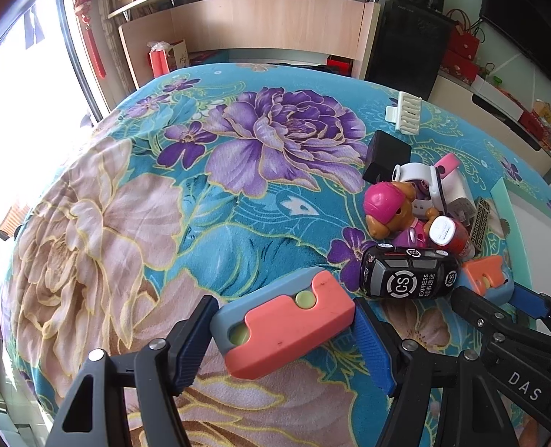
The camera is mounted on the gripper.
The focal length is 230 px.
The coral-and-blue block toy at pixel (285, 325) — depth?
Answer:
Somewhere near 9.8 centimeters.
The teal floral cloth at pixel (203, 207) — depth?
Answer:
Somewhere near 17.8 centimeters.
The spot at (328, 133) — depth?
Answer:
Somewhere near 23.9 centimeters.
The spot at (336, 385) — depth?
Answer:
Somewhere near 10.7 centimeters.
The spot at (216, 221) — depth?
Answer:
Somewhere near 17.1 centimeters.
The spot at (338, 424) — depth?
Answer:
Somewhere near 9.3 centimeters.
